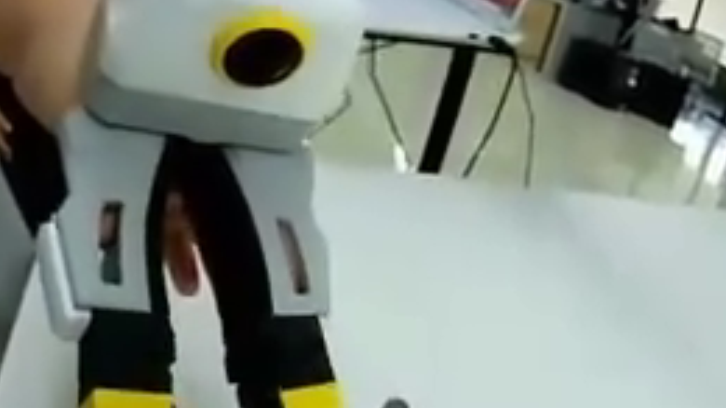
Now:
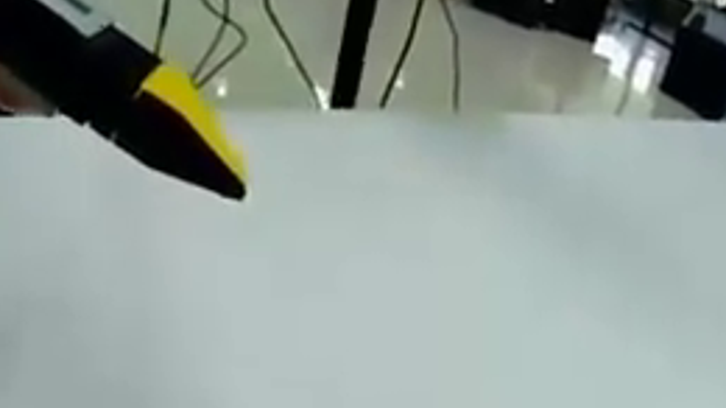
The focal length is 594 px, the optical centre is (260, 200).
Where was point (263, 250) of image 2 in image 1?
[368, 280]
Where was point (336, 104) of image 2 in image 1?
[424, 168]
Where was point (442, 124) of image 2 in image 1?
[514, 198]
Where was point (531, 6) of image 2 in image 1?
[614, 88]
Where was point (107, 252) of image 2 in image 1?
hidden
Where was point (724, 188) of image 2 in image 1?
out of view
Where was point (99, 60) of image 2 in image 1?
moved
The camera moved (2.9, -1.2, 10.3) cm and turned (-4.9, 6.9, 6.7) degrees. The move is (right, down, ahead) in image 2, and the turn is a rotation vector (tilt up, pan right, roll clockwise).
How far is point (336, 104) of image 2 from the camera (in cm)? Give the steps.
In image 1: (424, 168)
Lens distortion: small
With the camera's turn undone = (424, 168) rotated by (4.9, -6.9, -6.7) degrees = (343, 104)
Disparity in x = 343 - 336 = 7 px, too small to triangulate
Depth ≈ 78.4 cm
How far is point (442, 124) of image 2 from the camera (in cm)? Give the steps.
In image 1: (514, 198)
Lens distortion: too large to triangulate
Depth ≈ 50.9 cm
